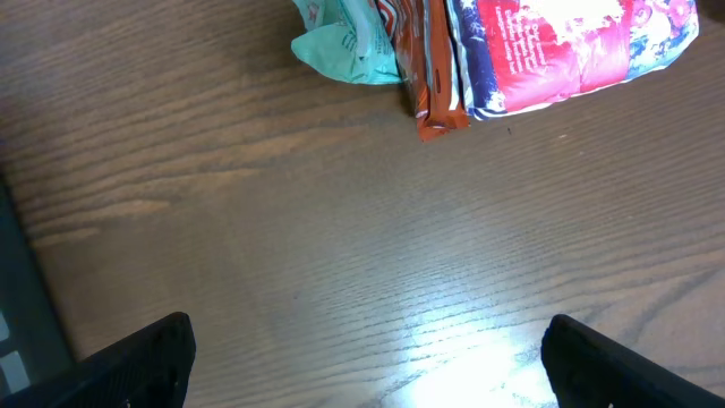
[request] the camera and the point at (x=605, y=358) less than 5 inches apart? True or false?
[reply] true
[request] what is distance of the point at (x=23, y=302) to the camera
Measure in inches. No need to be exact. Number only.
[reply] 10
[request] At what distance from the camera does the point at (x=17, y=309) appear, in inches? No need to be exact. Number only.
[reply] 10
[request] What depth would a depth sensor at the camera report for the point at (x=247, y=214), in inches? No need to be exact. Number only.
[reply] 11
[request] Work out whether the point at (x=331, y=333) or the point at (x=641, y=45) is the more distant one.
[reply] point at (x=331, y=333)
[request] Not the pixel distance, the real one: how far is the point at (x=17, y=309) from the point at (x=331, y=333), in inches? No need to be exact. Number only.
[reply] 9
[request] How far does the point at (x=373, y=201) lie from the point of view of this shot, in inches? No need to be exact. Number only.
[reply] 11
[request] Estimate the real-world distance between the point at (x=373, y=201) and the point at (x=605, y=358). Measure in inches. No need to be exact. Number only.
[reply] 8
